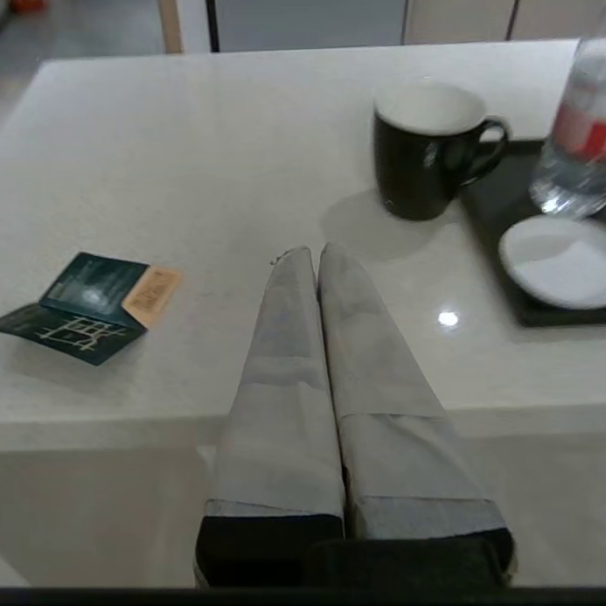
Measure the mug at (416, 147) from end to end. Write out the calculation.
True span: about 10.4 cm
Opposite edges: (378, 181), (477, 96)
Span in pixels = sqrt((477 - 378)^2 + (181 - 96)^2) = 130 px
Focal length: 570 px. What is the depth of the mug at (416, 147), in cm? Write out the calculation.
Depth = focal length * true span / span in pixels = 570 * 10.4 / 130 = 45.6 cm
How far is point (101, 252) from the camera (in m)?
0.50
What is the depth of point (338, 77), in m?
0.74
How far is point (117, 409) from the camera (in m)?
0.38
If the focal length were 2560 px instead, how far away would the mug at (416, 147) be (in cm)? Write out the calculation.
Depth = focal length * true span / span in pixels = 2560 * 10.4 / 130 = 204.8 cm
